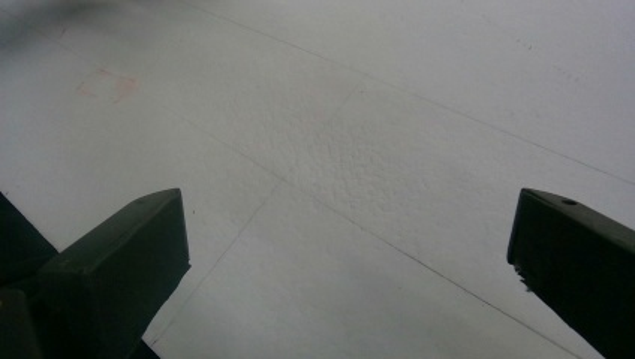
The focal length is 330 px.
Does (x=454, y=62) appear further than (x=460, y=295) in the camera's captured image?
Yes

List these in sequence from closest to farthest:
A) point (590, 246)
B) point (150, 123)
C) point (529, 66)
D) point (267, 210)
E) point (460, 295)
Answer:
1. point (590, 246)
2. point (460, 295)
3. point (267, 210)
4. point (529, 66)
5. point (150, 123)

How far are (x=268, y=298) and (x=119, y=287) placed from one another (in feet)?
0.364

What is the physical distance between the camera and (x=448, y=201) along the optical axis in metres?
0.174

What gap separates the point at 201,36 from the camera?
0.261 metres

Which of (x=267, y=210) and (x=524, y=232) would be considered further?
(x=267, y=210)

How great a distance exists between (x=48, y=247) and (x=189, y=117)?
4.53 inches

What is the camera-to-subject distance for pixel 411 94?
0.209 metres

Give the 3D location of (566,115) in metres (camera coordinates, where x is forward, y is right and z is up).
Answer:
(0.188, 0.145, 0.037)

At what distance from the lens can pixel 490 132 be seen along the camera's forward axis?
0.621 ft

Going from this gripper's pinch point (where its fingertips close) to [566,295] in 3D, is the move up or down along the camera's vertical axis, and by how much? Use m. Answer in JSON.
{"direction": "down", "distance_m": 0.020}

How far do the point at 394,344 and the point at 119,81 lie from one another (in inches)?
10.35

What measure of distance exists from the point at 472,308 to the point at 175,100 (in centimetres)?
22.5

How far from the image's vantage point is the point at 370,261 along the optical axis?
16.5 centimetres

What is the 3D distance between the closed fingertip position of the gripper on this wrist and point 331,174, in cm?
7.9

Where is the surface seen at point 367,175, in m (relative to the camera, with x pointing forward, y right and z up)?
(0.187, 0.029, 0.002)

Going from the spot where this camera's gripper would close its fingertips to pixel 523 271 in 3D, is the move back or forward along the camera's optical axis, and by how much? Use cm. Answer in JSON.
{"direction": "back", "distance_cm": 2.5}

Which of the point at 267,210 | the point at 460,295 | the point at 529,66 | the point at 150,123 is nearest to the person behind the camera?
the point at 460,295

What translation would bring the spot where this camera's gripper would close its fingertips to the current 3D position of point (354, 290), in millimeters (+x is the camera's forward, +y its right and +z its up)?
(48, 9, -49)

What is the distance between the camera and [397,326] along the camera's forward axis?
0.493ft

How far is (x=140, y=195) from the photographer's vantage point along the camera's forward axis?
0.657 feet

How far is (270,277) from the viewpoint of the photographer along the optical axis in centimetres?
16.8

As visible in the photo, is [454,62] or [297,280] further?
[454,62]

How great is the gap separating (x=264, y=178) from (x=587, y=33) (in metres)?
0.231

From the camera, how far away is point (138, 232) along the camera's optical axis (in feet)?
0.220

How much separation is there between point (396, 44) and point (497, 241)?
0.487 ft

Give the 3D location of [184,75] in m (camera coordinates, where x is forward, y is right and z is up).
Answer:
(0.244, -0.099, 0.078)
